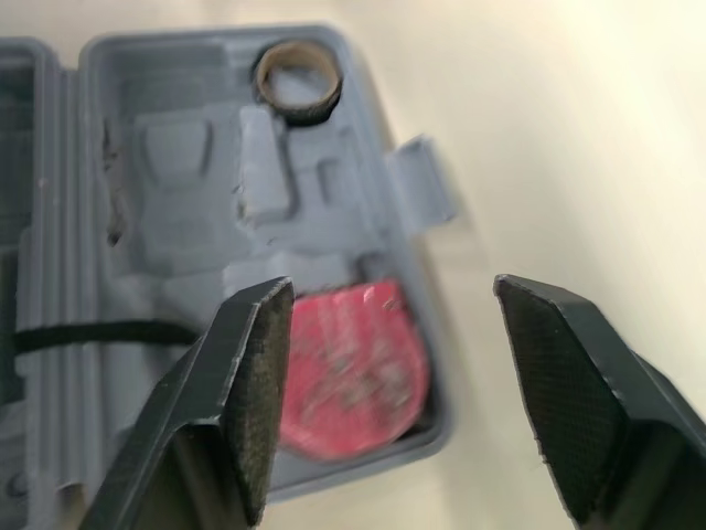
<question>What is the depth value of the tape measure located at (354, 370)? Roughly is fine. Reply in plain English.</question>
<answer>The tape measure located at (354, 370) appears at a camera distance of 15 cm.</answer>
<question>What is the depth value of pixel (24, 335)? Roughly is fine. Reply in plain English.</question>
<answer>From the look of it, pixel (24, 335) is 14 cm from the camera.</answer>
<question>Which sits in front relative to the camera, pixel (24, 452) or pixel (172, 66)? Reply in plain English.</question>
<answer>In this photo, of pixel (24, 452) and pixel (172, 66), the one closer to the camera is pixel (24, 452).</answer>
